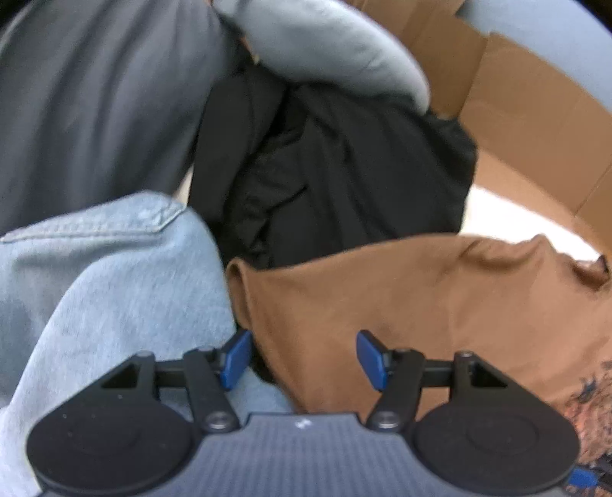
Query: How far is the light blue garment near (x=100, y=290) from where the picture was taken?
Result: Somewhere near 0.122 m.
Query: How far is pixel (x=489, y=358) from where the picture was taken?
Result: Somewhere near 0.214 m.
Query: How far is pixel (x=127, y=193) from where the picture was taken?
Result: Somewhere near 0.194 m.
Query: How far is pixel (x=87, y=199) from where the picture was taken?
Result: Somewhere near 0.164 m.
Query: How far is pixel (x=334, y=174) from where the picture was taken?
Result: Somewhere near 0.215 m.
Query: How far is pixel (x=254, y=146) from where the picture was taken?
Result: Somewhere near 0.221 m.
